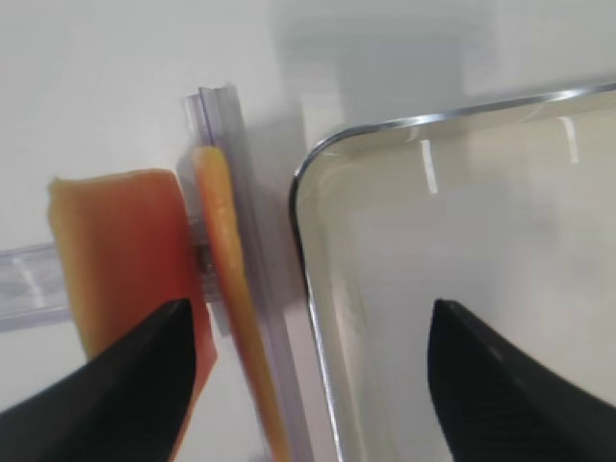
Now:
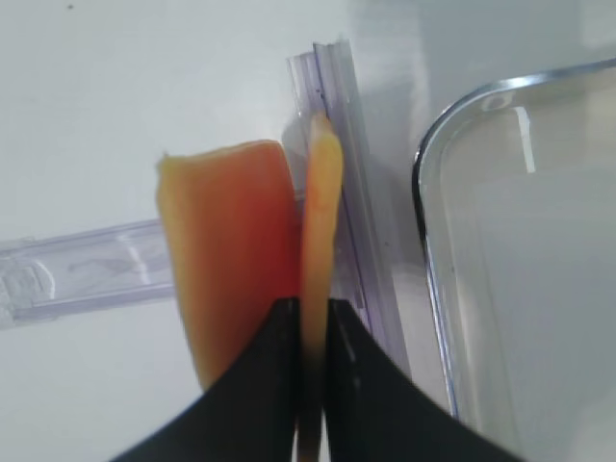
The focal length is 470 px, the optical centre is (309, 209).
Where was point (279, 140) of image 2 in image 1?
[173, 169]
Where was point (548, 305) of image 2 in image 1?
[406, 311]
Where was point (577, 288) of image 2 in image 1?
[427, 296]
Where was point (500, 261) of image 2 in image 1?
[367, 274]
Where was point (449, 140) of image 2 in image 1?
[322, 172]
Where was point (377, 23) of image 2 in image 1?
[259, 73]
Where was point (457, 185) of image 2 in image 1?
[330, 210]
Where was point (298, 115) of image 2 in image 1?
[192, 147]
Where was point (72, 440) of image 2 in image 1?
out of view
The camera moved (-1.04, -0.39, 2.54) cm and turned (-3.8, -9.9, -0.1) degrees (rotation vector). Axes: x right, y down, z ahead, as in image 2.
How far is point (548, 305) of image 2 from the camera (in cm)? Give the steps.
In image 1: (406, 311)
Lens distortion: small
Without the rotation = (406, 311) rotated by (3.8, 9.9, 0.1) degrees = (493, 283)
Parallax in x = 493 − 548 = -55 px
Pixels from centre = 493 − 309 = 184 px
Depth = (focal length × move right − pixels from centre × move ahead) / parallax = (470 × (-1.04) − 184 × 2.54) / (-55) = (-488.8 − 467.36) / (-55) = -956.16 / (-55) = 17.4 cm
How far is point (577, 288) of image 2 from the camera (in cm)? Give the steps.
In image 1: (427, 296)
Lens distortion: small
Without the rotation = (427, 296) rotated by (3.8, 9.9, 0.1) degrees = (516, 269)
Parallax in x = 516 − 577 = -61 px
Pixels from centre = 516 − 309 = 207 px
Depth = (focal length × move right − pixels from centre × move ahead) / parallax = (470 × (-1.04) − 207 × 2.54) / (-61) = (-488.8 − 525.78) / (-61) = -1014.58 / (-61) = 16.6 cm
